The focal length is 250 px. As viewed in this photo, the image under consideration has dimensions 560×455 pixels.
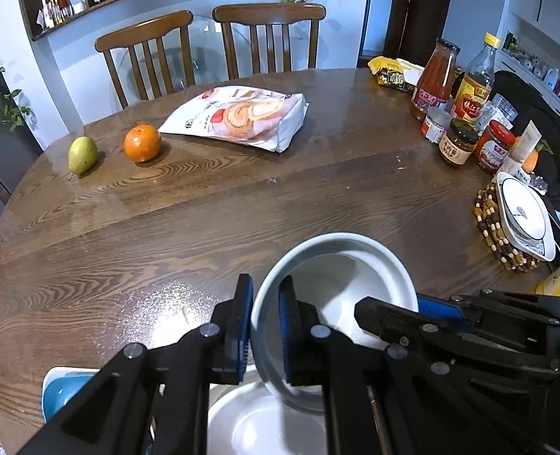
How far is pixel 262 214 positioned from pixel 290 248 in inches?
2.13

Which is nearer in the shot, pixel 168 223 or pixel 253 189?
pixel 168 223

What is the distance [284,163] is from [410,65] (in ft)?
1.532

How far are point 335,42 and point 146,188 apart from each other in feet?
4.728

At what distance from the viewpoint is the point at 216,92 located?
40.9cm

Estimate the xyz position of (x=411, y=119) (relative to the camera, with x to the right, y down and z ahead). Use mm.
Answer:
(271, -217, 424)

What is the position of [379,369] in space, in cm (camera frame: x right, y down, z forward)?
(3.2, 4.5, 6.6)

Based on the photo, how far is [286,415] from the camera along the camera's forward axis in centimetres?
14.1

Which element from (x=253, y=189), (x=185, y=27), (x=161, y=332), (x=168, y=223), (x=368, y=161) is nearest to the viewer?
(x=161, y=332)

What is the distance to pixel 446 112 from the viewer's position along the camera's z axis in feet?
1.173

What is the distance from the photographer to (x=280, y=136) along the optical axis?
1.034ft

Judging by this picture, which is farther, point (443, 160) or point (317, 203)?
point (443, 160)

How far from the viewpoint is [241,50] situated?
1.048 m

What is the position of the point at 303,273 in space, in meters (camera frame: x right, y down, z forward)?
(0.012, 0.023, 0.127)

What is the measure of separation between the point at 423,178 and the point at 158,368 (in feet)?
1.294

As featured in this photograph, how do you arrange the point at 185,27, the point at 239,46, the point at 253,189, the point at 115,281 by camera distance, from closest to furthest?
1. the point at 115,281
2. the point at 253,189
3. the point at 185,27
4. the point at 239,46

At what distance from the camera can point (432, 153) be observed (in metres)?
0.369

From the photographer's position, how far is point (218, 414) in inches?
5.24

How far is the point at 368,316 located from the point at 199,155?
32.1 cm

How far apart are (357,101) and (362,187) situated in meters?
0.243

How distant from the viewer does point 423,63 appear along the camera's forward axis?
2.259 metres

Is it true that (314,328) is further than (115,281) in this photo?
No

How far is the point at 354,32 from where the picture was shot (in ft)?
3.671
